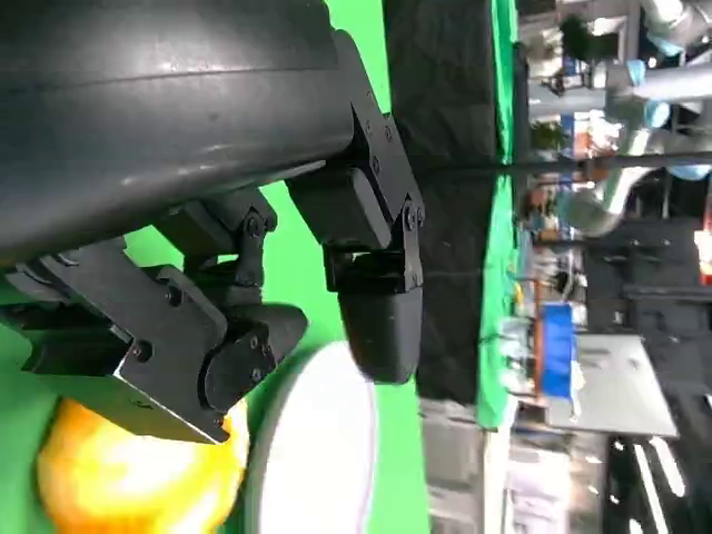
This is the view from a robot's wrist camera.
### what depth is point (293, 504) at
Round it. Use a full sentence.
The camera is separated from point (293, 504) by 13in.

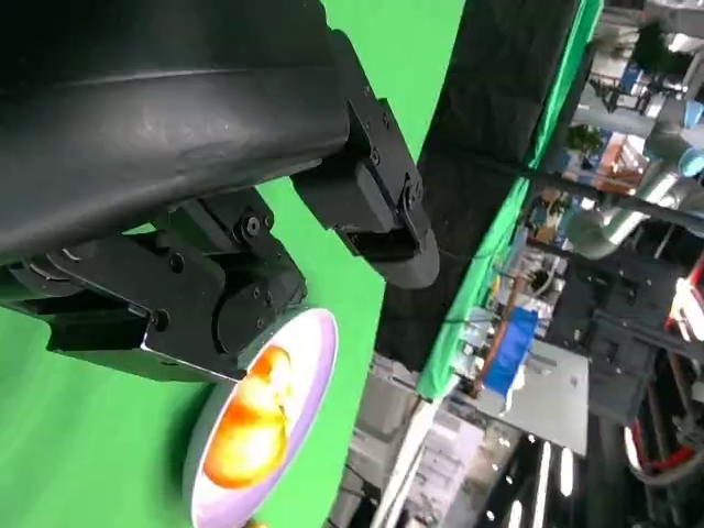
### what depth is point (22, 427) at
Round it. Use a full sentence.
The camera is separated from point (22, 427) by 7in.

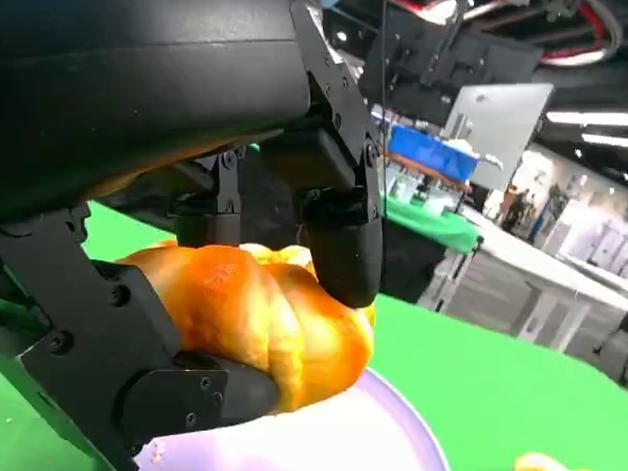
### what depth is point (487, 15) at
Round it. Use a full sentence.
The camera is separated from point (487, 15) by 215in.

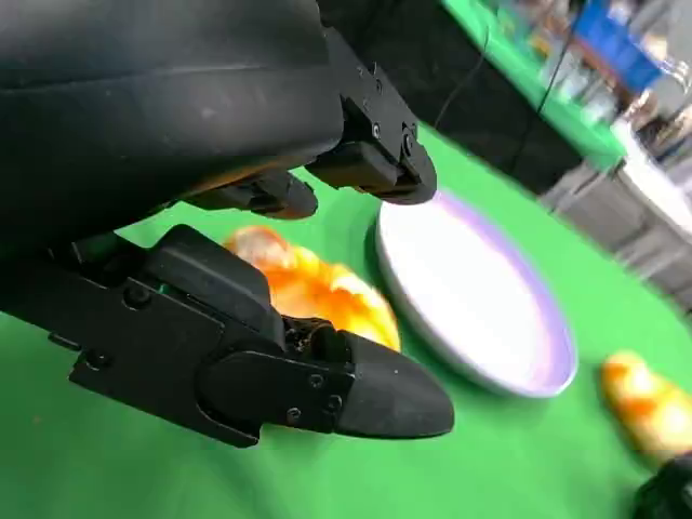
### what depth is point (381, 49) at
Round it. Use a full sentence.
The camera is separated from point (381, 49) by 36in.

